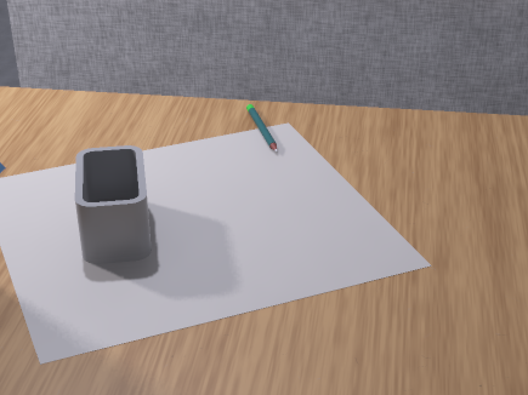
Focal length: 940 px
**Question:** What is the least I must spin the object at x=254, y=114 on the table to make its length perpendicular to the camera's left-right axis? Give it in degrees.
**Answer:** 15°

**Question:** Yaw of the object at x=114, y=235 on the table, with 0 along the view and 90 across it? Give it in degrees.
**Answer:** 9°

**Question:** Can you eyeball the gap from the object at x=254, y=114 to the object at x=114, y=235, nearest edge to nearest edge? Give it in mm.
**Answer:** 142 mm

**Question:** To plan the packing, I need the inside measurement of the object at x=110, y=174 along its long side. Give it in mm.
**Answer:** 83 mm

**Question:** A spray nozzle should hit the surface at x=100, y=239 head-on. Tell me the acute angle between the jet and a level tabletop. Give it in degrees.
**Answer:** 0°

